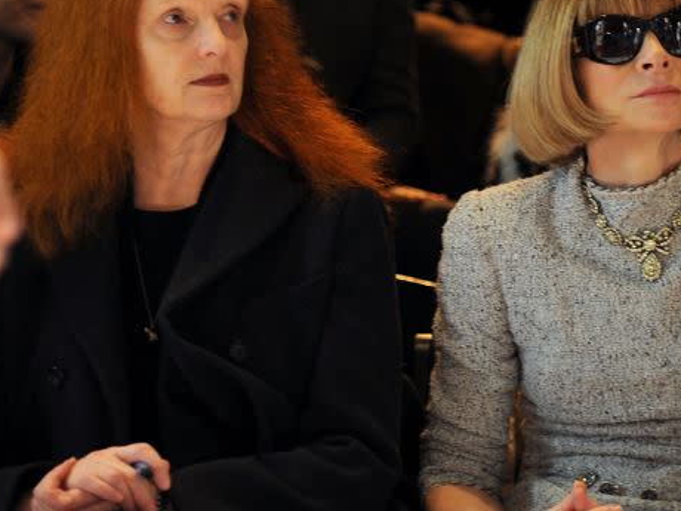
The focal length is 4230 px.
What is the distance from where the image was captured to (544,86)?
6.01 metres

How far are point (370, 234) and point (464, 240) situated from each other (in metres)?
0.17

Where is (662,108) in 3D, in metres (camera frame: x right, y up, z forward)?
(0.45, 0.20, 5.89)

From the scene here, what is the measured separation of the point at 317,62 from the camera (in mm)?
7184

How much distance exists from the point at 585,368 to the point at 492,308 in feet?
0.63

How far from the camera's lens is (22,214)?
5.71 meters

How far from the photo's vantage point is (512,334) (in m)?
5.88

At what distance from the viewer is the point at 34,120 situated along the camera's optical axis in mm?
5970

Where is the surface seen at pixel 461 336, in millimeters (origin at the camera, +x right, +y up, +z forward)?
(168, -113, 5892)

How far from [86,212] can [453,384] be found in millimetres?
566

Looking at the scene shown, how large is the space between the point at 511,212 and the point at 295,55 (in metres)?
0.46

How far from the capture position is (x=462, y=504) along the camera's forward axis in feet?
18.7

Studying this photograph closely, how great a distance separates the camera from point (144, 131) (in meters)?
5.93

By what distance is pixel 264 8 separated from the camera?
20.3 ft

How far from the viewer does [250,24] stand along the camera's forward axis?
6.17 m

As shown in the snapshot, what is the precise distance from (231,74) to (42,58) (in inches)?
11.7

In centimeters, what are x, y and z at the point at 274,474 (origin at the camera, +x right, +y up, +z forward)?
(-9, -28, 547)

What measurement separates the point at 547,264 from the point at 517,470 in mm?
450
